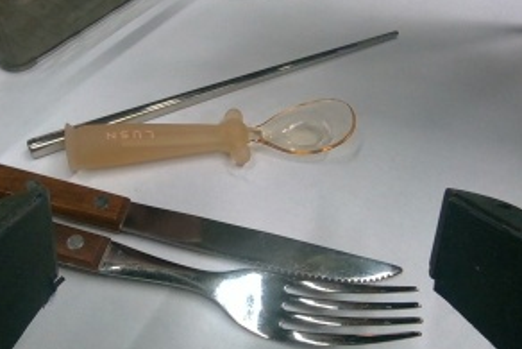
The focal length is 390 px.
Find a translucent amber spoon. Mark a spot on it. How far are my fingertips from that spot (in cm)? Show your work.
Where the fingertips would meet: pixel (242, 197), depth ≈ 11.2 cm
Translucent amber spoon: pixel (311, 127), depth ≈ 19.5 cm
Forward = object depth - fingertip depth = 19.5 - 11.2 = 8.3 cm
Right of the fingertips ≈ 4.3 cm
Down from the fingertips ≈ -3.0 cm
Distance = √(forward² + right² + down²) = √(8.3² + 4.3² + (-3.0)²) = 9.8 cm
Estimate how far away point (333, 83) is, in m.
0.22
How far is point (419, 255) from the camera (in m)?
0.15
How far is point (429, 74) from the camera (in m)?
0.23
